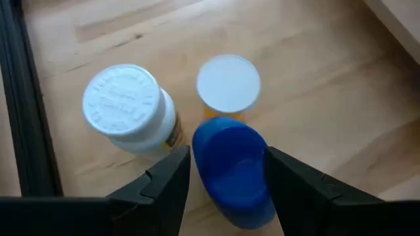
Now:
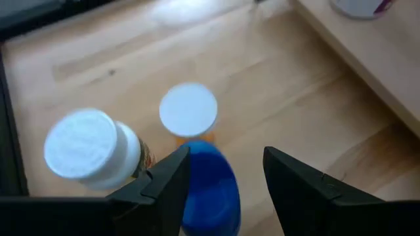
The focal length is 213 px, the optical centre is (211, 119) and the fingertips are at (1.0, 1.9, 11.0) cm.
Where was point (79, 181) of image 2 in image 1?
[117, 138]
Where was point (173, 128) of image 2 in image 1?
[211, 102]
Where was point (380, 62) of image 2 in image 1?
out of view
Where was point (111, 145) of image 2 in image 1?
[154, 103]
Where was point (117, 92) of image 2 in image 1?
[143, 57]
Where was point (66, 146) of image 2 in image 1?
[106, 100]
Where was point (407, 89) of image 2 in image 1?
out of view
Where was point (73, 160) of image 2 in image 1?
[114, 115]
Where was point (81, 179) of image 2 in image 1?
[120, 137]
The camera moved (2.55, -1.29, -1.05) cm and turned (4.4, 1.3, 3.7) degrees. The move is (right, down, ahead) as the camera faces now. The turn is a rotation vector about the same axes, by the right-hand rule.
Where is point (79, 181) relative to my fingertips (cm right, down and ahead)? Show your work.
In image 1: (117, 138)
Lens distortion: small
Corrected for the turn = (117, 138) rotated by (-4.4, -1.3, -3.7) degrees = (112, 161)
Parallax in x = 112 − 79 = 33 px
Pixels from centre = 112 − 211 = -99 px
Depth = (focal length × move right − pixels from centre × move ahead) ÷ parallax = (213 × 2.55 − (-99) × (-1.05)) ÷ 33 = (543.15 − 103.95) ÷ 33 = 439.2 ÷ 33 = 13.3 cm
Right of the camera ≈ -8.4 cm
Down from the camera ≈ 3.9 cm
Offset = (right, down, depth) − fingertips = (-8.4, 3.9, 13.3) − (1.0, 1.9, 11.0) = (-9.4, 2.0, 2.3) cm
Between the fingers? no
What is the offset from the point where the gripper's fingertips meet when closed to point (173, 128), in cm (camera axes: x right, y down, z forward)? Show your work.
In image 1: (211, 102)
Lens distortion: small
Corrected for the turn = (211, 102) rotated by (-4.4, -1.3, -3.7) degrees = (206, 119)
Parallax in x = 206 − 173 = 33 px
Pixels from centre = 206 − 211 = -5 px
Depth = (focal length × move right − pixels from centre × move ahead) ÷ parallax = (213 × 2.55 − (-5) × (-1.05)) ÷ 33 = (543.15 − 5.25) ÷ 33 = 537.9 ÷ 33 = 16.3 cm
Right of the camera = (x − centre x) × depth ÷ focal length = (173 − 211) × 16.3 ÷ 213 = -2.9 cm
Down from the camera = (y − centre y) × depth ÷ focal length = (128 − 119) × 16.3 ÷ 213 = 0.7 cm
Offset = (right, down, depth) − fingertips = (-2.9, 0.7, 16.3) − (1.0, 1.9, 11.0) = (-3.9, -1.2, 5.3) cm
Between the fingers? no
